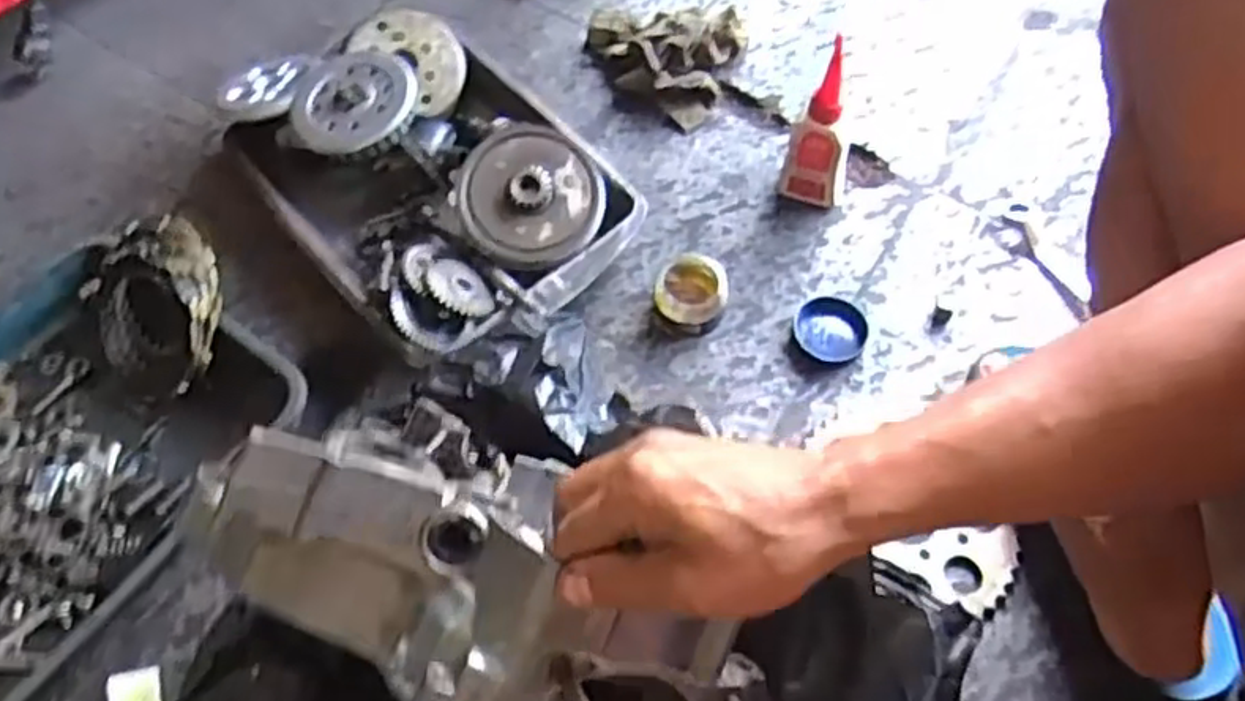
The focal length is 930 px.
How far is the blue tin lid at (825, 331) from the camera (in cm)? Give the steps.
Edge pixels: (791, 331), (868, 331)
Physical size ~ 6.5 cm
Size in pixels = 868 - 791 = 77 px
Distance from the camera = focal length * physical size / size in pixels = 930 * 6.5 / 77 = 78.5 cm
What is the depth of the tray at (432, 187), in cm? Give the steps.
Edge pixels: (266, 63), (535, 332)
Physical size ~ 33.9 cm
Size in pixels = sqrt((535 - 266)**2 + (332 - 63)**2) = 380 px
Distance from the camera = focal length * physical size / size in pixels = 930 * 33.9 / 380 = 83.0 cm
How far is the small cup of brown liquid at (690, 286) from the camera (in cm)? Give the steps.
Edge pixels: (690, 252), (690, 330)
Physical size ~ 6.6 cm
Size in pixels = 330 - 252 = 78 px
Distance from the camera = focal length * physical size / size in pixels = 930 * 6.6 / 78 = 78.7 cm
